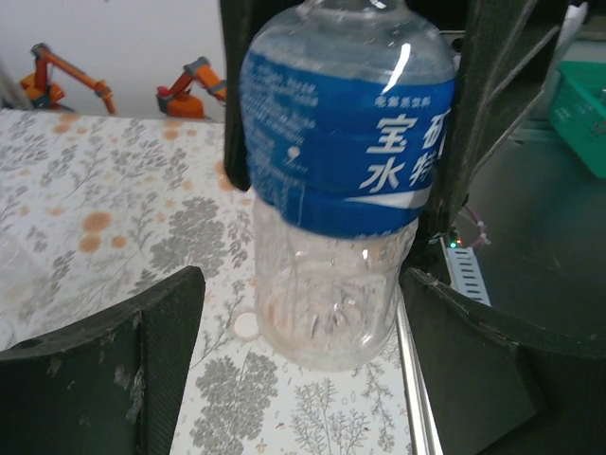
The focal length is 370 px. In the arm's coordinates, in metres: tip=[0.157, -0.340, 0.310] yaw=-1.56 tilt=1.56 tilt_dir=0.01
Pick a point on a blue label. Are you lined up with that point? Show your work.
Blue label: at (346, 142)
Spot straight below the gripper: (302, 275)
Gap right in the picture ≈ 0.009 m
Gap up in the picture ≈ -0.008 m (as if seen from straight overhead; perspective puts the point's pixel above the landing spot)
Picture right, in the arm's axes = (cos(yaw), sin(yaw)) = (cos(-1.56), sin(-1.56)) = (0.011, -1.000)
Picture up, in the arm's axes = (-sin(yaw), cos(yaw)) = (1.000, 0.011)
Move = gap right × picture right + gap up × picture up = 0.009 × (0.011, -1.000) + (-0.008) × (1.000, 0.011) = (-0.008, -0.009) m
Target = tip + move = (0.157, -0.340) + (-0.008, -0.009) = (0.149, -0.349) m
Length of the move = √((-0.008)² + (-0.009)²) = 0.012 m
Lined up (within 0.02 m)? 0.012 < 0.02, so yes
